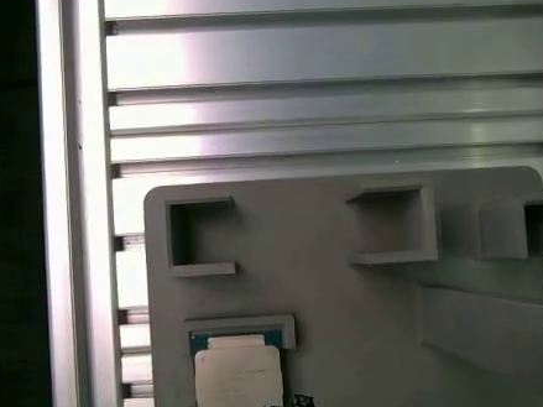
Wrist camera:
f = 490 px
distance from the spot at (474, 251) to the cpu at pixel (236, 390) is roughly fifteen centimetres
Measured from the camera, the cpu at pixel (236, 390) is twenty-four centimetres away.
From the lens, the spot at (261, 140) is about twenty-seven centimetres away.
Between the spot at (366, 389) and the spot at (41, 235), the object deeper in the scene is the spot at (41, 235).
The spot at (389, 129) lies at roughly twenty-eight centimetres from the camera.
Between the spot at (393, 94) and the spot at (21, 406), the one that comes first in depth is the spot at (393, 94).
